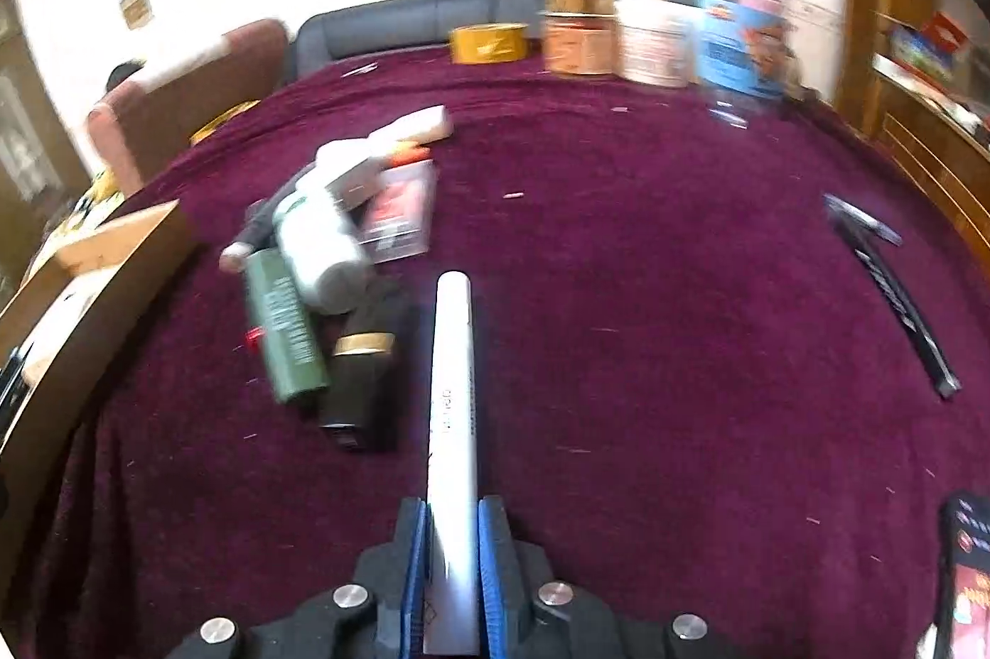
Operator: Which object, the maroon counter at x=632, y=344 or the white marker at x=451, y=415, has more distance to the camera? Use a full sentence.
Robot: Comparing the maroon counter at x=632, y=344 with the white marker at x=451, y=415, the object at greater depth is the maroon counter.
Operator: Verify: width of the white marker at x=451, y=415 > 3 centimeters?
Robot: no
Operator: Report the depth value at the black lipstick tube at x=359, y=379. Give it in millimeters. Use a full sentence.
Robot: In camera coordinates, the black lipstick tube at x=359, y=379 has a depth of 148 millimeters.
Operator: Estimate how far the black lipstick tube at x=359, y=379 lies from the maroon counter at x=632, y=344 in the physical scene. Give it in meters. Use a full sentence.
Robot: The 3D distance between the maroon counter at x=632, y=344 and the black lipstick tube at x=359, y=379 comes to 0.103 meters.
